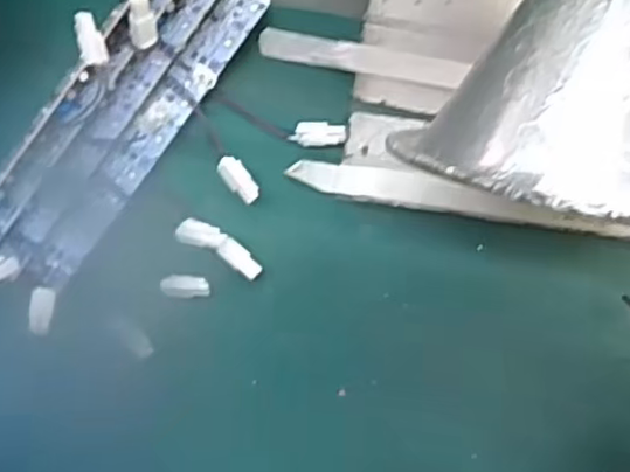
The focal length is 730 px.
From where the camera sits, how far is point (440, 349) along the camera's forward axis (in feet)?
1.343

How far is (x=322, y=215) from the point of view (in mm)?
397

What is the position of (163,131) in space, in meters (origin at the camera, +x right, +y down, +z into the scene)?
(-0.081, -0.056, 0.388)

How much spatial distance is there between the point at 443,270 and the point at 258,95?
14.0 cm

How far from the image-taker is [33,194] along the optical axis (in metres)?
0.382

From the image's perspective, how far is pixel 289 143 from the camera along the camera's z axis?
395 millimetres

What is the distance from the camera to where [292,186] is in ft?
1.299

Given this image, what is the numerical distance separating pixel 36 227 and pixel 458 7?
10.07 inches

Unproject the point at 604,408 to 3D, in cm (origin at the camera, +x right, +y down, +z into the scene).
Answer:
(15.9, 9.5, 40.0)

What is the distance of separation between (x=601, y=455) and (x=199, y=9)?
32.9 cm

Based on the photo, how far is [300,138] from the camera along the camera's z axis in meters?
0.390

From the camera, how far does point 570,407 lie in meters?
0.402

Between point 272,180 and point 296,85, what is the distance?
5.4 cm

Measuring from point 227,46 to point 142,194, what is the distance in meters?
0.093

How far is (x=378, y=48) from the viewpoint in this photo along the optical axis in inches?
15.79

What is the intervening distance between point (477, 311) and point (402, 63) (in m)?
0.143

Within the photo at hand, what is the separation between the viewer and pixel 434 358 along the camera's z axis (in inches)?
16.15

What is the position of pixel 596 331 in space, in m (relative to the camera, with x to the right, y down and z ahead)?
(0.152, 0.051, 0.392)
